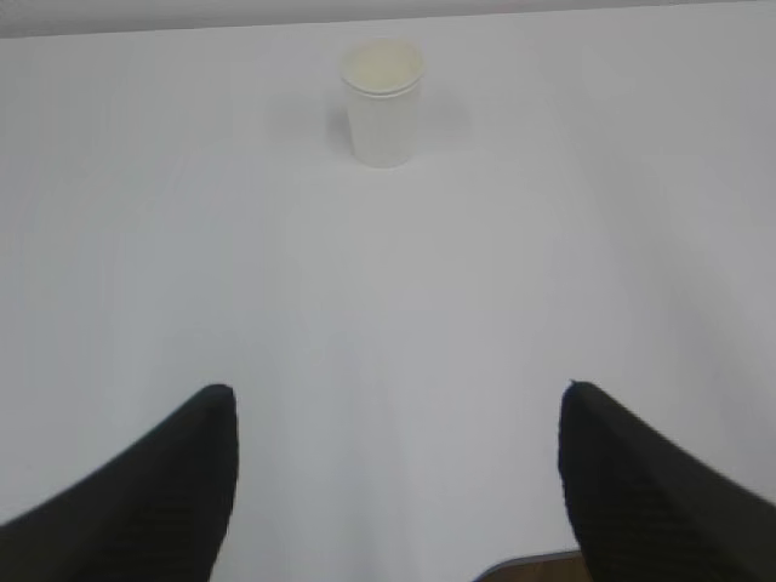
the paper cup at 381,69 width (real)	55 mm
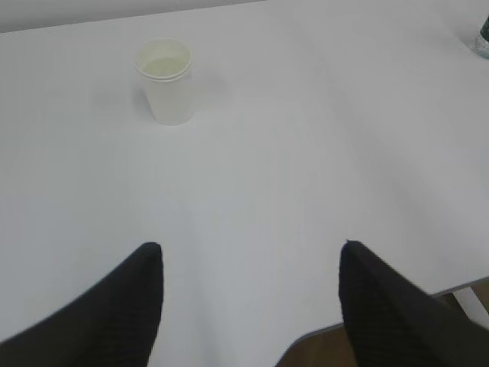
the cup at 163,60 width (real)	56 mm
